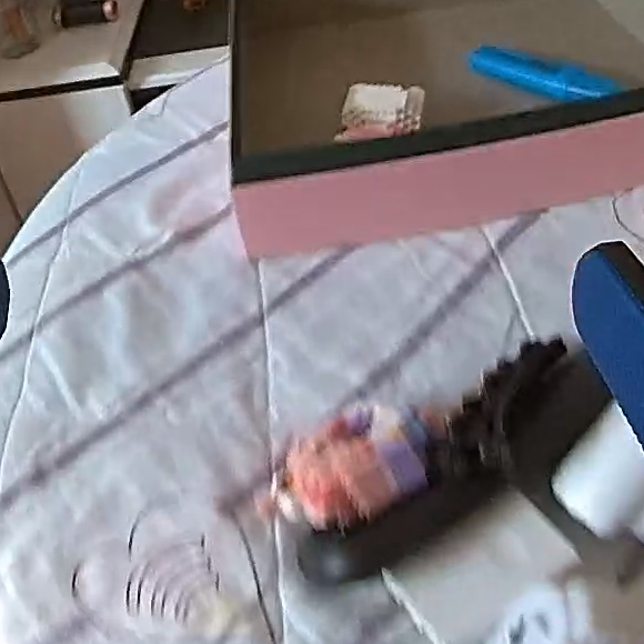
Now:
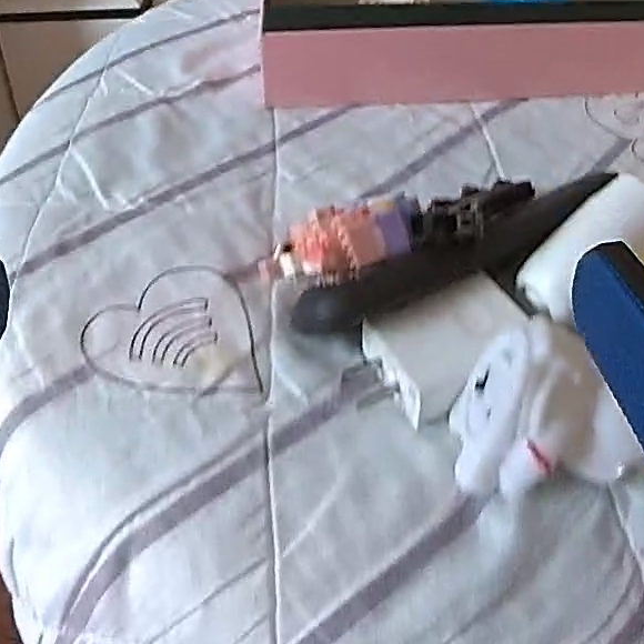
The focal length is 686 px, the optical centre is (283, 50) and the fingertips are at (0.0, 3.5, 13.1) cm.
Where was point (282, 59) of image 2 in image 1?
[260, 213]
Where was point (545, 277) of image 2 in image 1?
[586, 485]
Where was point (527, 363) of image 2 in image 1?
[567, 640]
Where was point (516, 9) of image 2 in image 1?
[527, 118]
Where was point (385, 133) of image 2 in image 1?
[388, 284]
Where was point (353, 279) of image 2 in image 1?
[363, 523]
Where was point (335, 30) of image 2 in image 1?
[317, 174]
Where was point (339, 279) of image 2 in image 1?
[347, 525]
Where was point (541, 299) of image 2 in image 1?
[581, 511]
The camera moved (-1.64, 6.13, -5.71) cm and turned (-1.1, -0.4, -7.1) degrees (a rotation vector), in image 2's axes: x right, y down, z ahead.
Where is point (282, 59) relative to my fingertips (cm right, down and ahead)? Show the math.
Match in image 1: (260, 213)
Lens distortion: small
Without the rotation = (260, 213) rotated by (1.1, 0.4, 7.1) degrees = (246, 195)
Shift in y = 195 - 59 = 136 px
Pixels from centre = 195 - 50 = 145 px
Depth = (focal length * move down - pixels from centre * move ahead) / shift = (686 * 6.13 - 145 * (-5.71)) / 136 = (4205.18 - (-827.95)) / 136 = 5033.13 / 136 = 37.0 cm
Right of the camera = (x - centre x) * depth / focal length = (282 - 283) * 37.0 / 686 = -0.1 cm
Down from the camera = (y - centre y) * depth / focal length = (59 - 50) * 37.0 / 686 = 0.5 cm
Offset = (right, down, depth) - fingertips = (-0.1, 0.5, 37.0) - (0.0, 3.5, 13.1) = (-0.1, -3.0, 23.9) cm
Between the fingers? no
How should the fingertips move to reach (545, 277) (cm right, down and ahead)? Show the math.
Match in image 1: (586, 485)
Lens distortion: too large to triangulate
Depth ~ 21.6 cm
Right of the camera ~ 9.1 cm
Down from the camera ~ 7.8 cm
Offset = (right, down, depth) - fingertips = (9.1, 7.8, 21.6) - (0.0, 3.5, 13.1) = (9.1, 4.3, 8.5) cm
Between the fingers? no
